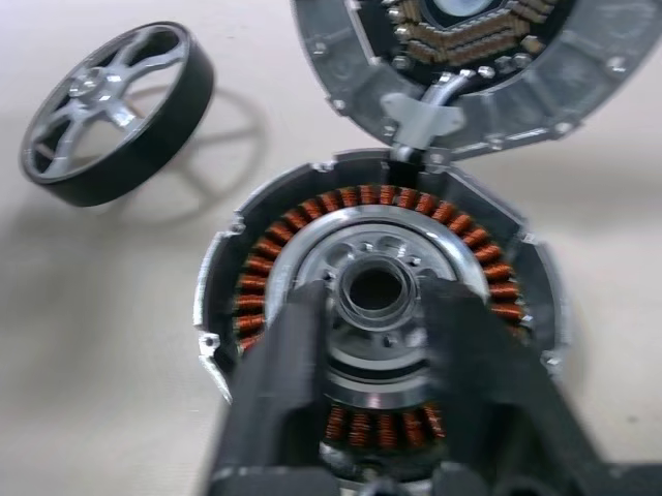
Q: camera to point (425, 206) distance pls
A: 4.5 inches.
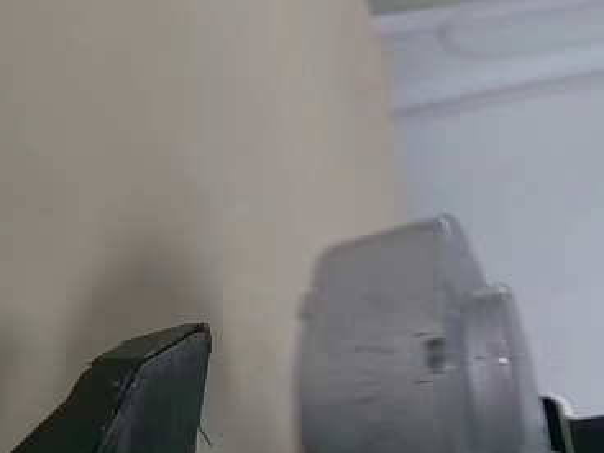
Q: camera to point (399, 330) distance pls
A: 4.2 inches.
